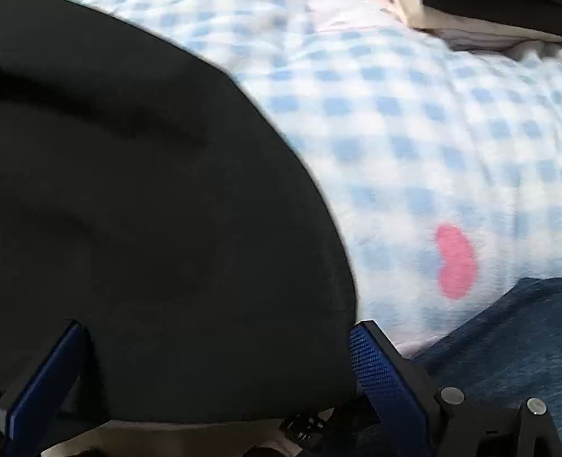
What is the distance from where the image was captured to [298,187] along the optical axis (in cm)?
14.5

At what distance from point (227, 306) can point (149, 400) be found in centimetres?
4.3

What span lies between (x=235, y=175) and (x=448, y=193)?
0.101m

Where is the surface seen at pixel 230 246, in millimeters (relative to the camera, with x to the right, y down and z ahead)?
(-19, 7, 128)

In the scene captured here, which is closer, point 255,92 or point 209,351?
point 209,351

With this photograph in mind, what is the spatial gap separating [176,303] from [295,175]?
0.239ft

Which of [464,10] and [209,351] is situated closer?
[209,351]

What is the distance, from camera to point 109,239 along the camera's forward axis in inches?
4.48

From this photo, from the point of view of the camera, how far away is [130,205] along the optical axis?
121 millimetres

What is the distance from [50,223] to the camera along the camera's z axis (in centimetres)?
10.6

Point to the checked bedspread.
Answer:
[409, 133]

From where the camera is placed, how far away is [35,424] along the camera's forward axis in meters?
0.057

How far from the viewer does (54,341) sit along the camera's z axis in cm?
7.9

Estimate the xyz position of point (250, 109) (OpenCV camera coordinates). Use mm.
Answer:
(-13, -57, 156)

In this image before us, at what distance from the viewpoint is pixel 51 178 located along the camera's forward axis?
10.8 cm

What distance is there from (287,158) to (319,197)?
0.073ft

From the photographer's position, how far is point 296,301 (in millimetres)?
124

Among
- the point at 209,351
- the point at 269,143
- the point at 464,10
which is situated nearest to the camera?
the point at 209,351
